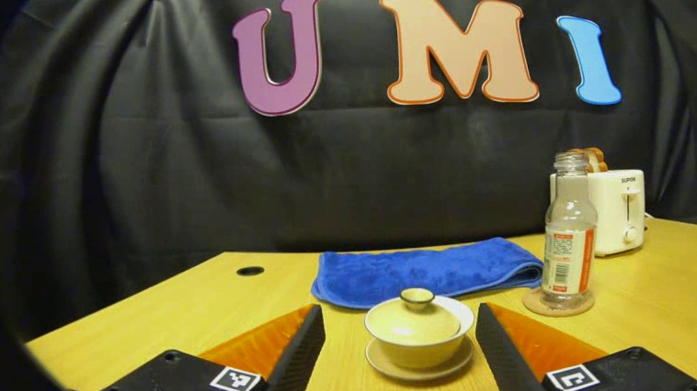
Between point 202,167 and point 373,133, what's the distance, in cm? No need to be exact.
41
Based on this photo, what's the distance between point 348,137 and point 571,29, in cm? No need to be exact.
68
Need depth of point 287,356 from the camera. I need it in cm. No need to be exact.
10
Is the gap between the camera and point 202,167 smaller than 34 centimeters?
No.
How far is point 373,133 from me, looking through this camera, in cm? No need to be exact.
59
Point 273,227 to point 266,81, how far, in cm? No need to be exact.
37
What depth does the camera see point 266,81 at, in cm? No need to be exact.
59
